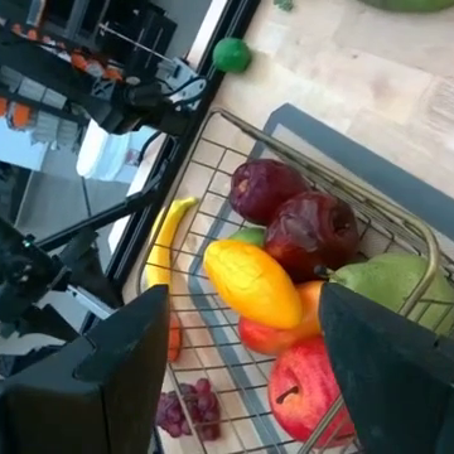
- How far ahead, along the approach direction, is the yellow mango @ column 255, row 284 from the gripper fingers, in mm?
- 186 millimetres
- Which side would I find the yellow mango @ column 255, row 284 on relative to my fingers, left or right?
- Right
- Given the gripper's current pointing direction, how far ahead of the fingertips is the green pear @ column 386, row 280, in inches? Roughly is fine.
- 5 inches
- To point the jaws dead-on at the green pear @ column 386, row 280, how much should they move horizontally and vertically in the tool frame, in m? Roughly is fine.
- 0.11 metres to the right and 0.07 metres down
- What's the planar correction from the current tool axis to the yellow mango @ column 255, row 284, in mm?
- 29 millimetres to the right and 96 millimetres down
